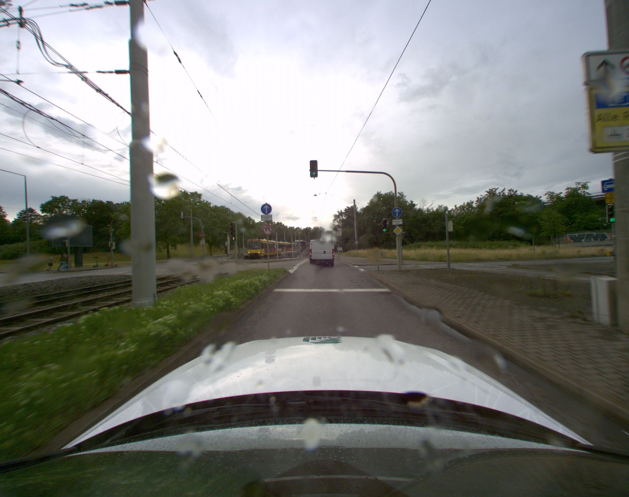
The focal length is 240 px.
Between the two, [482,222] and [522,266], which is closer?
[522,266]

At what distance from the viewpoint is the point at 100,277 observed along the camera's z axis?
1362 centimetres

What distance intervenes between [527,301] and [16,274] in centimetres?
3638

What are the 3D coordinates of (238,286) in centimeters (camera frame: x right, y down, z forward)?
(-233, 114, 682)

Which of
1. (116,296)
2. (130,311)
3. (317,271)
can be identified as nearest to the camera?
(130,311)

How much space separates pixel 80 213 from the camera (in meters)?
53.9

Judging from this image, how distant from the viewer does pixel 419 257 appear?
23875mm

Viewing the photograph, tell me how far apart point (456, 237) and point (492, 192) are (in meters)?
14.2

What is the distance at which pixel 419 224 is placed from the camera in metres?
44.1

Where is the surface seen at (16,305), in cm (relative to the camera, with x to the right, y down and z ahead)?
(-954, 182, 743)

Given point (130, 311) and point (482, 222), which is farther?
point (482, 222)

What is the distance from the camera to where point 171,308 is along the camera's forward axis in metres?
4.37

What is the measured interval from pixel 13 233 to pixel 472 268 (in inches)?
4935

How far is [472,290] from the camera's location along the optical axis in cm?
738

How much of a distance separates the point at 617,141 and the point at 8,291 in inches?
706

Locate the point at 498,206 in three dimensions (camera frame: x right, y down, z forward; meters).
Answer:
(30.64, -6.89, 40.14)

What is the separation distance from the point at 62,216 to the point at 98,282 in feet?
225

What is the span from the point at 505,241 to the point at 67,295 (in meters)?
43.3

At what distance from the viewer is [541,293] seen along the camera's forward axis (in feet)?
21.4

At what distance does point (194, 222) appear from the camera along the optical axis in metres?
28.5

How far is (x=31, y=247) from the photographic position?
50050mm

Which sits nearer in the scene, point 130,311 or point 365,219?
point 130,311

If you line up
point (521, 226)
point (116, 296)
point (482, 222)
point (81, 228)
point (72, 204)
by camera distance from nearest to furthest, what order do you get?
point (116, 296) → point (81, 228) → point (521, 226) → point (482, 222) → point (72, 204)
